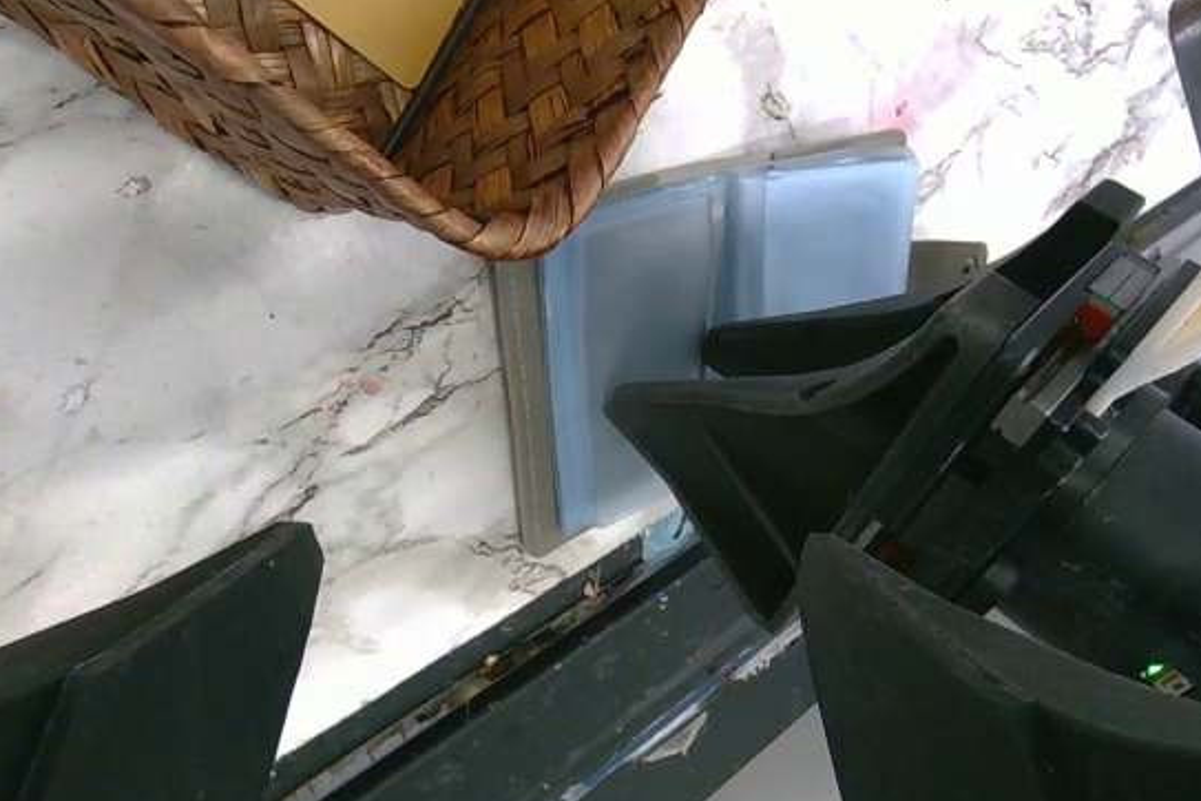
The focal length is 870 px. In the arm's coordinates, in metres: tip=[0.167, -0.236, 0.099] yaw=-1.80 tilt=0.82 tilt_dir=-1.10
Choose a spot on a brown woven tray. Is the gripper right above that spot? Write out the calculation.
Brown woven tray: pixel (527, 125)
Where the gripper would land: (334, 420)
Gap right in the picture ≈ 0.019 m
Gap up in the picture ≈ 0.068 m
Picture right, in the arm's axes = (cos(yaw), sin(yaw)) = (cos(-1.80), sin(-1.80)) = (-0.227, -0.974)
Picture up, in the arm's axes = (-sin(yaw), cos(yaw)) = (0.974, -0.227)
Move = gap right × picture right + gap up × picture up = 0.019 × (-0.227, -0.974) + 0.068 × (0.974, -0.227) = (0.062, -0.034) m
Goal = tip + move = (0.167, -0.236) + (0.062, -0.034) = (0.229, -0.270) m
Distance to move = √(0.062² + (-0.034)²) = 0.071 m
Lined up (within 0.02 m)? 0.071 ≥ 0.02, so no
